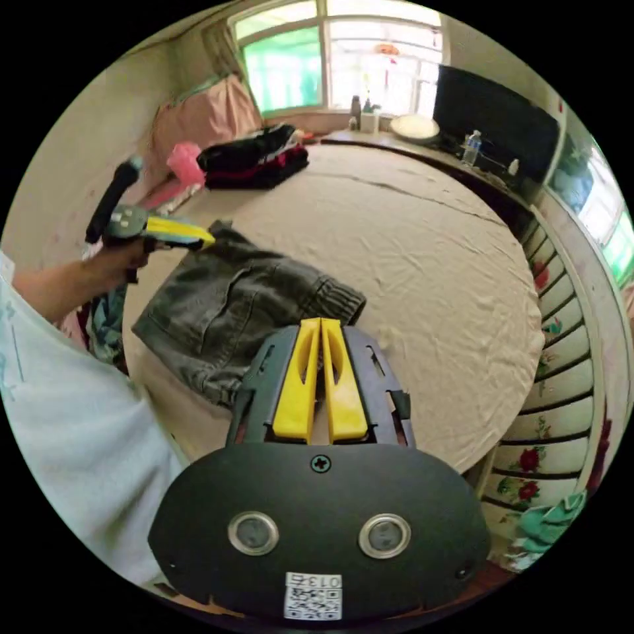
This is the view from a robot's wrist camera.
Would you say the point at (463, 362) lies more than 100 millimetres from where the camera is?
yes

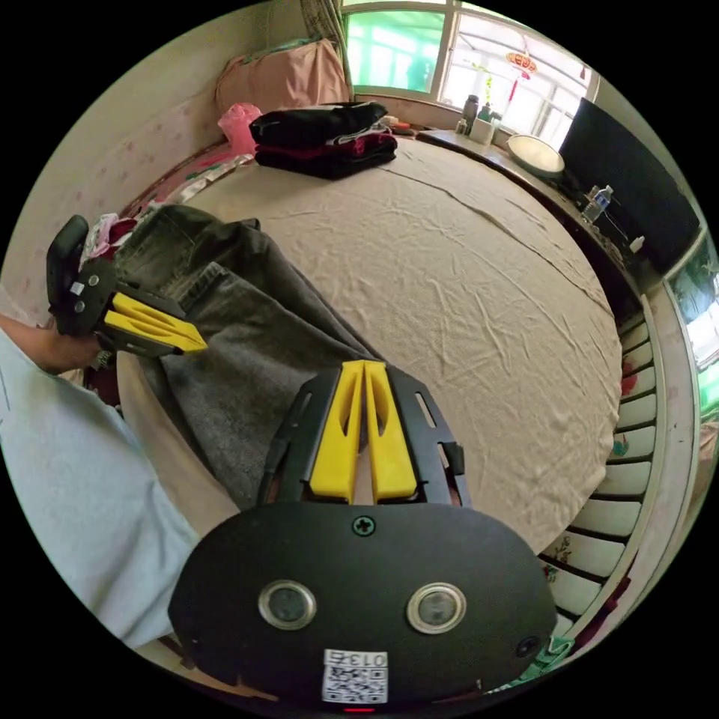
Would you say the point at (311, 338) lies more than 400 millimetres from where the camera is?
no

